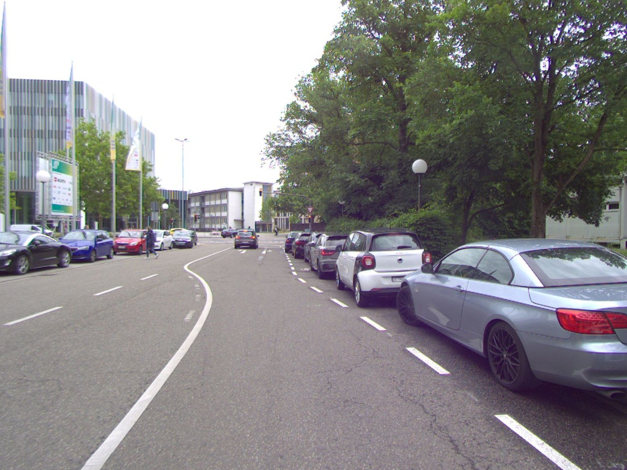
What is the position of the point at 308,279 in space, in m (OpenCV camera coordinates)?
(-0.15, 1.28, 12.09)

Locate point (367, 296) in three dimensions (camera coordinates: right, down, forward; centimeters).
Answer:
(108, 117, 813)

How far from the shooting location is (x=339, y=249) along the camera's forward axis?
1041 cm

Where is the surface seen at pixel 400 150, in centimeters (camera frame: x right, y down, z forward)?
(463, -433, 2173)

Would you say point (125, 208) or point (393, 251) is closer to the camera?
point (393, 251)

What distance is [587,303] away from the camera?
3253mm

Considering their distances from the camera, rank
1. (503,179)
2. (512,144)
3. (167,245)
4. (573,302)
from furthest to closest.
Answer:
1. (167,245)
2. (503,179)
3. (512,144)
4. (573,302)

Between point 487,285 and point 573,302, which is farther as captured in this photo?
point 487,285

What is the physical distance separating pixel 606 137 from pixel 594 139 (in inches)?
46.0

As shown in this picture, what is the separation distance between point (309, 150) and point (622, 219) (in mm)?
20863

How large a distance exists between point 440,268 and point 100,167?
4271 cm

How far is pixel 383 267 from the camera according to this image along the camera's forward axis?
803 centimetres

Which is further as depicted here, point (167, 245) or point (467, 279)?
point (167, 245)

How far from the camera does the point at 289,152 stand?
118ft

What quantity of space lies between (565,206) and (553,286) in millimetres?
13586

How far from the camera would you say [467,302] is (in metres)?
4.67

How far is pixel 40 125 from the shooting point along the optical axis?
7777cm

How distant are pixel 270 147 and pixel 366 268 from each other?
102 feet

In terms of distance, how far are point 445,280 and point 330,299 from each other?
3.93 m

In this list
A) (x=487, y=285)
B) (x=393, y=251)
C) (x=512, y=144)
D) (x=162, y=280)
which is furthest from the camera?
(x=512, y=144)

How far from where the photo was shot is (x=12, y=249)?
13308mm

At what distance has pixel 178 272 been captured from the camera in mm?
13811

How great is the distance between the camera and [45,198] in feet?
73.3
